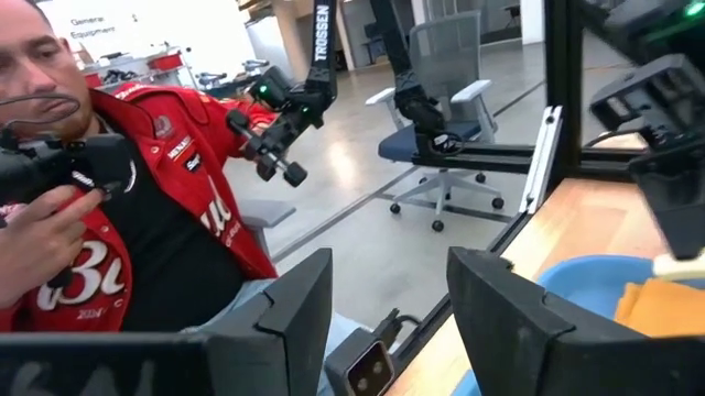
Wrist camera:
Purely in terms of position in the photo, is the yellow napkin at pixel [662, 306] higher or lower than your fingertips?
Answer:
lower
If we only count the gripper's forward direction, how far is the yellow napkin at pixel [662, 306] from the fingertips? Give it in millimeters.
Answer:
roughly 131 mm
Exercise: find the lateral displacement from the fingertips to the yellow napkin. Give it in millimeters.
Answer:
right 229 mm
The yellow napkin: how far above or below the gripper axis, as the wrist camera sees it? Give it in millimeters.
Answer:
down 118 mm
